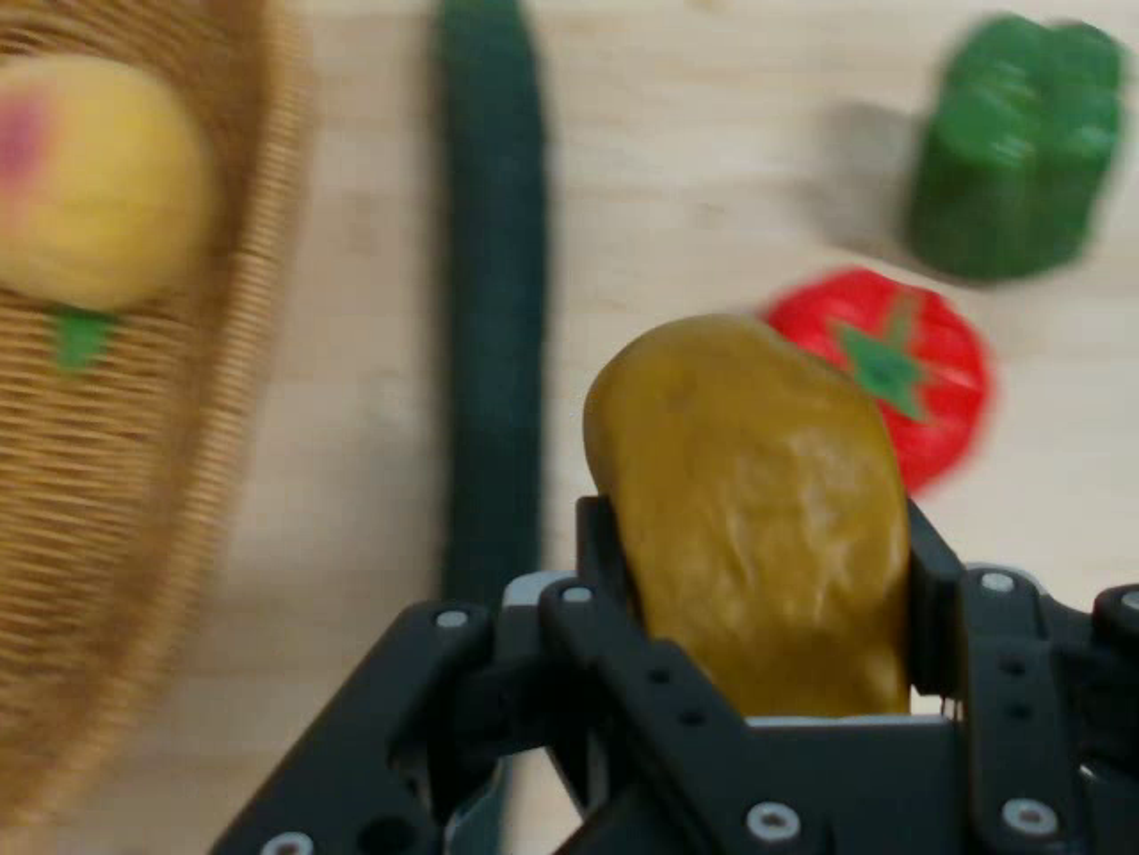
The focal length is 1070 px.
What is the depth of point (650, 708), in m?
0.11
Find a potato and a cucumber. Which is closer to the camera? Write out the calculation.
Potato: at (757, 510), depth ≈ 16.2 cm
Cucumber: at (490, 321), depth ≈ 34.6 cm
Depths: 16.2 < 34.6
Closer: potato
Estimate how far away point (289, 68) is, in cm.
31.8
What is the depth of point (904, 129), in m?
0.41
